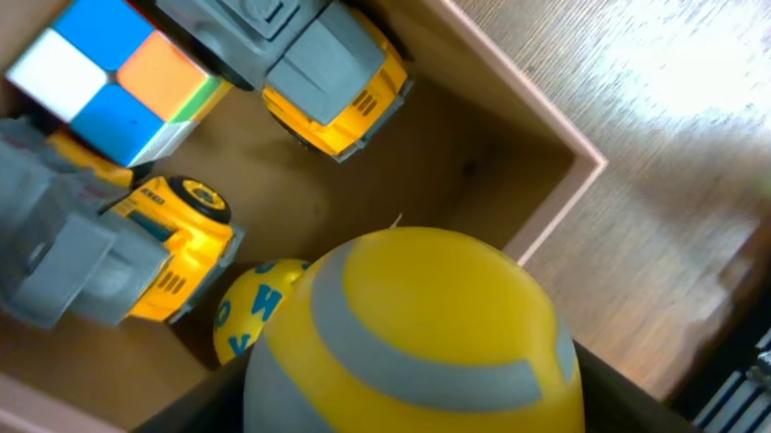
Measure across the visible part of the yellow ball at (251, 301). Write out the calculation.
Real span ≈ 4.9 cm
Endpoints: (215, 350), (283, 259)
Span in the image = sqrt((283 - 215)^2 + (350 - 259)^2) = 114 px
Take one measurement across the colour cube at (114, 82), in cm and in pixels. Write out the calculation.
Real span ≈ 5.0 cm
Endpoints: (74, 132), (158, 31)
Span in the image = sqrt((158 - 74)^2 + (132 - 31)^2) = 131 px
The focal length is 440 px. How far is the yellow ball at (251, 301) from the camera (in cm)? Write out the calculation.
Distance from the camera = focal length * real span / span in the image = 440 * 4.9 / 114 = 18.9 cm
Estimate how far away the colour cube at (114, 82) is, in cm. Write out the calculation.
Distance from the camera = focal length * real span / span in the image = 440 * 5.0 / 131 = 16.8 cm
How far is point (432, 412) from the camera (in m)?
0.06
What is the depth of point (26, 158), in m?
0.15
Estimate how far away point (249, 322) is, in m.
0.18
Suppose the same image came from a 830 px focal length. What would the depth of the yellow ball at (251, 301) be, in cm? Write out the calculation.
Distance from the camera = focal length * real span / span in the image = 830 * 4.9 / 114 = 35.7 cm
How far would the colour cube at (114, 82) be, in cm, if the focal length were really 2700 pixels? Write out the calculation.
Distance from the camera = focal length * real span / span in the image = 2700 * 5.0 / 131 = 103.1 cm
